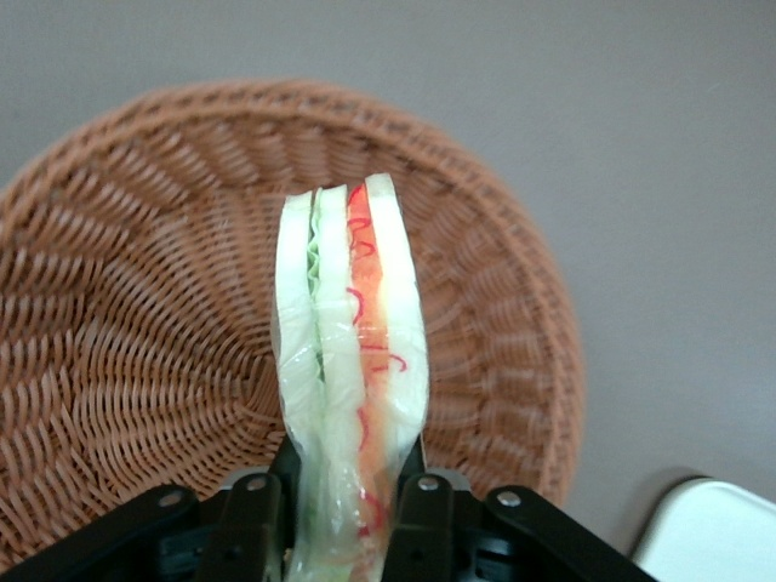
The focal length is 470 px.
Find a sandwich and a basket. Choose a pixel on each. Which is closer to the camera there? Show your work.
Sandwich: at (351, 351), depth ≈ 13.6 cm
Basket: at (133, 341), depth ≈ 24.1 cm
Comparison: 13.6 < 24.1
Closer: sandwich
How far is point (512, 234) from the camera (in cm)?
21.5
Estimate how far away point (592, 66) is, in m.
0.275
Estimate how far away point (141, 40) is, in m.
0.246
